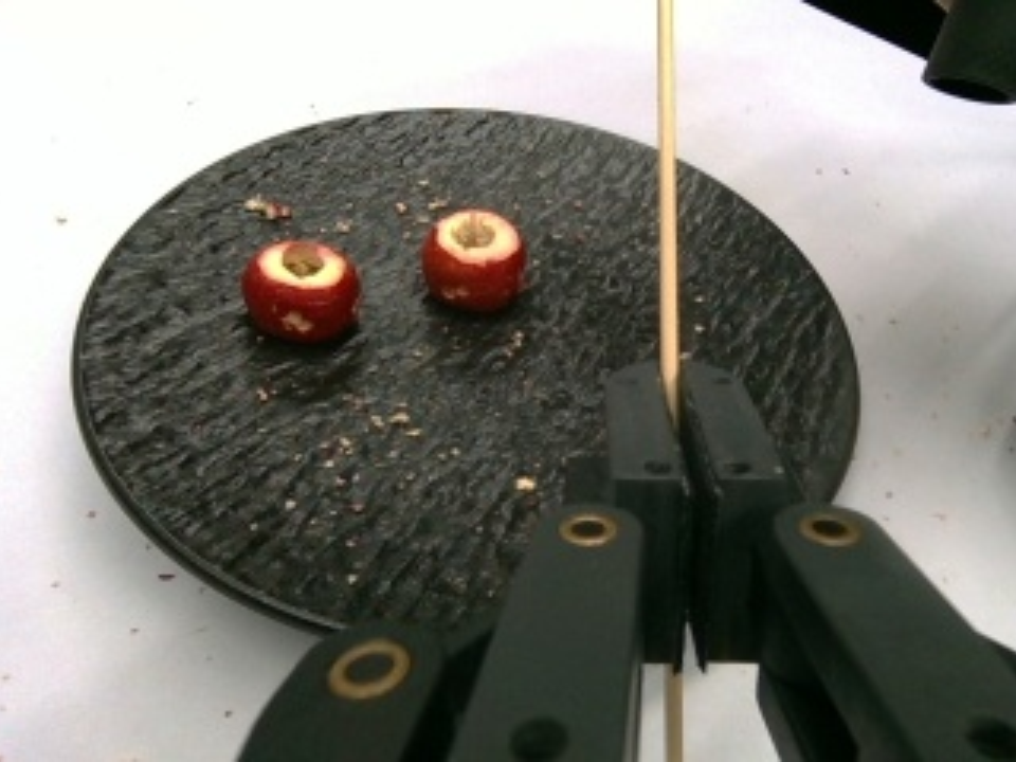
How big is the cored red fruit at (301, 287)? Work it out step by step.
Real span ~ 2.8 cm
Opposite edges: (301, 242), (301, 341)
Apparent span = 341 - 242 = 99 px
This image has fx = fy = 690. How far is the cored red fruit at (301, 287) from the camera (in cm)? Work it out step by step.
Distance = focal length * real span / apparent span = 690 * 2.8 / 99 = 19.5 cm
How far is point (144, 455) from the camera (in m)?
0.146
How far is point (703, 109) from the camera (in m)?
0.349
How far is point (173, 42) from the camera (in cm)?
30.7
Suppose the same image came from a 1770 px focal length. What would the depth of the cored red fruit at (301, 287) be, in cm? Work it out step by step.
Distance = focal length * real span / apparent span = 1770 * 2.8 / 99 = 50.1 cm
